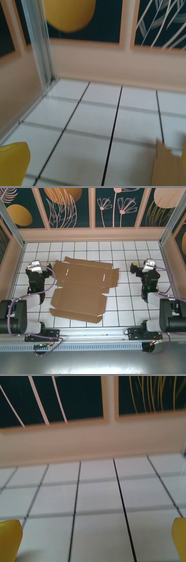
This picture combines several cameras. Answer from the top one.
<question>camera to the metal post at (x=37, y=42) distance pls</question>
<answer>46.3 cm.</answer>
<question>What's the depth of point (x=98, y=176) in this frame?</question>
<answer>24.0 cm.</answer>
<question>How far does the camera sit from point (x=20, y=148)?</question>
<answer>8.8 cm.</answer>
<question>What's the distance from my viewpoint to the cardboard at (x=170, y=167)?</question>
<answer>24.0 cm.</answer>
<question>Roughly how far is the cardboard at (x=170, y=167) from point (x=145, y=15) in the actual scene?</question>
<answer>34.5 cm.</answer>
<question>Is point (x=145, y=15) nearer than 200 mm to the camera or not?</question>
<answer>No.</answer>
